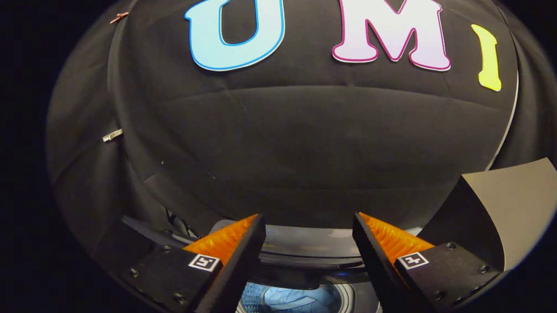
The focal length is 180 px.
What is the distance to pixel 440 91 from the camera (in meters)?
0.309

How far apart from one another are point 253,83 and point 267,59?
0.075m

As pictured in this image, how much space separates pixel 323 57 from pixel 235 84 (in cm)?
22.6

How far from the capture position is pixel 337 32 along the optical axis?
1.007ft

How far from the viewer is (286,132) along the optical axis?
0.466 m

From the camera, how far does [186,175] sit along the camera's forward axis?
65.9 centimetres

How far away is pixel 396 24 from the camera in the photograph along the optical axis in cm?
24.8

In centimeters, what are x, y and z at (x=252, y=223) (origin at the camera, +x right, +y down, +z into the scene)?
(-2.3, 6.2, 13.8)

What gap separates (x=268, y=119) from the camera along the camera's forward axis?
1.496ft

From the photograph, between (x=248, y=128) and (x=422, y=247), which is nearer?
(x=422, y=247)

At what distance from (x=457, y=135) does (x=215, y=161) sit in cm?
79.6

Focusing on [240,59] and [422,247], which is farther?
[240,59]

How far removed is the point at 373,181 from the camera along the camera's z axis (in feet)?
1.650

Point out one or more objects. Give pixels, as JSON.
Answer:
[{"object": "washing machine", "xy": [305, 280]}]

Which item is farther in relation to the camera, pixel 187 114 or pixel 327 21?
pixel 187 114

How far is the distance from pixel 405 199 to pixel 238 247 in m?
0.659

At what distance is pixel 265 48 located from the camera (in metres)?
0.358

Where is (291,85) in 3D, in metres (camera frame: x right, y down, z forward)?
(0.026, -0.192, 0.399)
